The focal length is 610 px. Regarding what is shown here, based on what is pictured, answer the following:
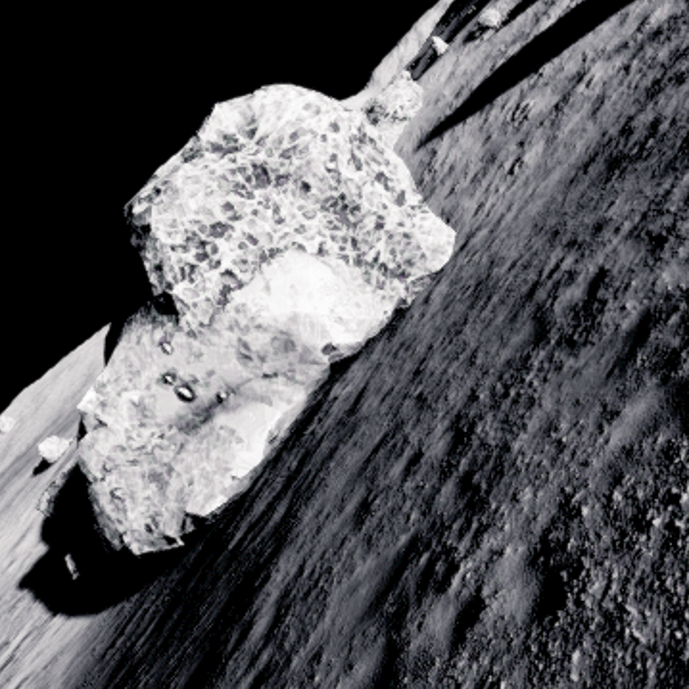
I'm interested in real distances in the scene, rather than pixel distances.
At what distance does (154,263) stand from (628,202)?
11475mm

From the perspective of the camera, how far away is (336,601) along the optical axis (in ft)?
27.3

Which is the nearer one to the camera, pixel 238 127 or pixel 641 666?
pixel 641 666

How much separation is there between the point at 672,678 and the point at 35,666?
2941 centimetres

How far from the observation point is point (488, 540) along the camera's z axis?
6459mm

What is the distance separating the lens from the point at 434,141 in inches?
1295

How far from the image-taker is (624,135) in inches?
552

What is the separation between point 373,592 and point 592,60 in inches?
852

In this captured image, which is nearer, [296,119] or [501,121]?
[296,119]

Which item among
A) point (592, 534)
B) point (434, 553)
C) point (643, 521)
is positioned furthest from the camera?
point (434, 553)

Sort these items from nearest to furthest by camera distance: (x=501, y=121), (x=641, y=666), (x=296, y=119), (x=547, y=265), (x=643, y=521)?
(x=641, y=666)
(x=643, y=521)
(x=547, y=265)
(x=296, y=119)
(x=501, y=121)

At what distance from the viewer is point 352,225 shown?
16.6 metres

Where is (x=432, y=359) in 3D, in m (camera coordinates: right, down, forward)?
(1.92, 0.35, 13.01)

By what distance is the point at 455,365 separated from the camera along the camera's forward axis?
38.0 ft

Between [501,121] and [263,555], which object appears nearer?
[263,555]

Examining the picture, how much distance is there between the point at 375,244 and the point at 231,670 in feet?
36.4

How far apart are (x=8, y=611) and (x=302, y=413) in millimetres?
27375

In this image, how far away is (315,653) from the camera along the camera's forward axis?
304 inches

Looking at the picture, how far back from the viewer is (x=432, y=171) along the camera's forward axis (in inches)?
1165

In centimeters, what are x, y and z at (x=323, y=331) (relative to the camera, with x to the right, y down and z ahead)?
(-47, -30, 1558)

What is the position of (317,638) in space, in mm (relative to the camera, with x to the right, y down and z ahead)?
(-340, 3911, 7990)

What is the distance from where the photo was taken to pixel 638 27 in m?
20.6

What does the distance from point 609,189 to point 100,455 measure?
15.0m
